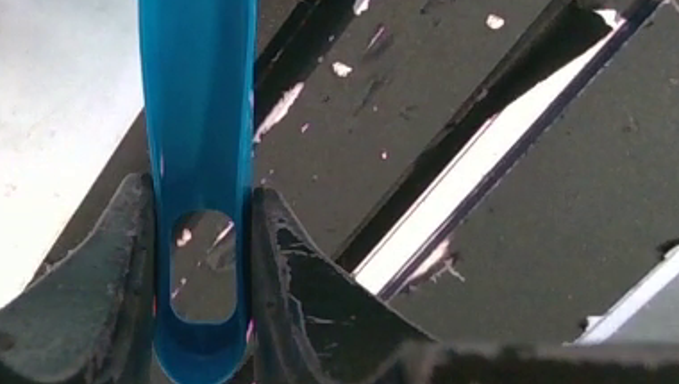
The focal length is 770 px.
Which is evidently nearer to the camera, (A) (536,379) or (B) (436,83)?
(A) (536,379)

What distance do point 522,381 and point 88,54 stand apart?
0.166m

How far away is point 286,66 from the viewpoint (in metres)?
0.191

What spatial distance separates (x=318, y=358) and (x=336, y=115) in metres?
0.132

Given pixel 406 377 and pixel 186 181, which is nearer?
pixel 406 377

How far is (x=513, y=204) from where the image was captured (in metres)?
0.219

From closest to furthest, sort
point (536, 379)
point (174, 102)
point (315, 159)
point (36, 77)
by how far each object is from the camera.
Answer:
point (536, 379) → point (174, 102) → point (36, 77) → point (315, 159)

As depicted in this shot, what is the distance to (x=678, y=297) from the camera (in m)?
0.246

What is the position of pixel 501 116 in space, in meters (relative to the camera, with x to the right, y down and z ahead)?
(0.041, -0.020, 0.205)

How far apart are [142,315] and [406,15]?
0.124 meters

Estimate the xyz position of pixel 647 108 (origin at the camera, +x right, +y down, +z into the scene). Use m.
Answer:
(0.078, -0.022, 0.208)

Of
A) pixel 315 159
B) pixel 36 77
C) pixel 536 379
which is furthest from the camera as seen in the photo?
pixel 315 159

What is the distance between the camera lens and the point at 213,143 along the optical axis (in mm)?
134

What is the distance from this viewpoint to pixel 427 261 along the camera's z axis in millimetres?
226

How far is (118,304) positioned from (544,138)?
14.8 cm

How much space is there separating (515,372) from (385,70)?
162 mm

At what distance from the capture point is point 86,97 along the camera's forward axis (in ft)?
0.615

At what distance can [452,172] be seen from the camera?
0.212 metres

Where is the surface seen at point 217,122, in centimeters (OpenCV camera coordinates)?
(-2.2, -1.2, 13.3)

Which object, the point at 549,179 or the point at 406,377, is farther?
the point at 549,179

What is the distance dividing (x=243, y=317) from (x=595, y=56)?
0.114 m

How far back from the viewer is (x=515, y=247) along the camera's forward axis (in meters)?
0.227

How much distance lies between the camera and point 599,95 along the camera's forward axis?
20.5cm
